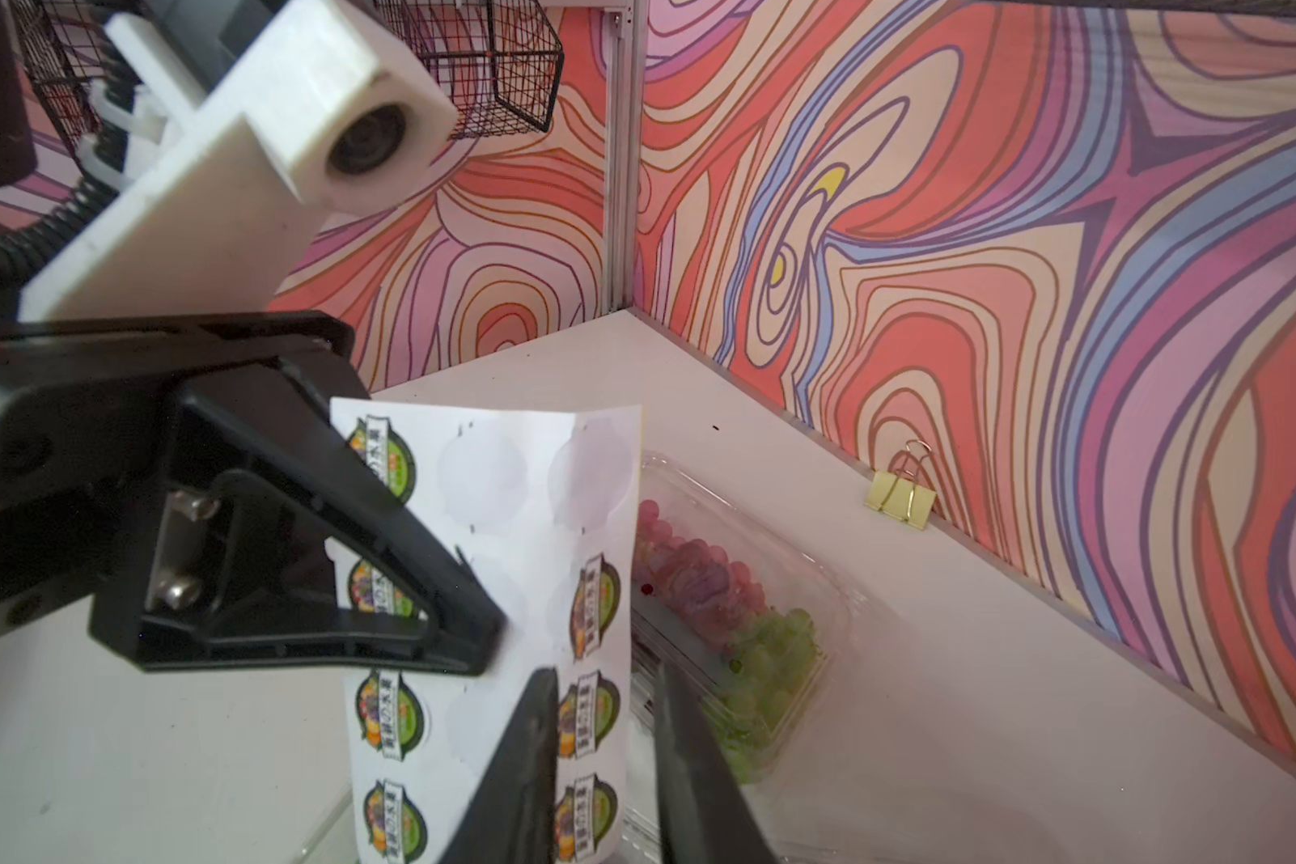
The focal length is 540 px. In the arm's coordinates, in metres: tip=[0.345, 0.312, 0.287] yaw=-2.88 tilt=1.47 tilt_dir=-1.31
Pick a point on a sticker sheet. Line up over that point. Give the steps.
Sticker sheet: at (516, 483)
Going straight down, the gripper lands at: (596, 858)
Error right in the picture ≈ -0.023 m
Error up in the picture ≈ 0.034 m
Picture right, in the arm's axes = (cos(yaw), sin(yaw)) = (cos(-2.88), sin(-2.88)) = (-0.966, -0.259)
Picture up, in the arm's axes = (-sin(yaw), cos(yaw)) = (0.259, -0.966)
Move = error right · picture right + error up · picture up = -0.023 · (-0.966, -0.259) + 0.034 · (0.259, -0.966) = (0.031, -0.027) m
Target = tip + move = (0.345, 0.312) + (0.031, -0.027) = (0.376, 0.285) m
Distance to move = √(0.031² + (-0.027)²) = 0.041 m
Lined up before moving (within 0.02 m)? 0.041 ≥ 0.02, so no
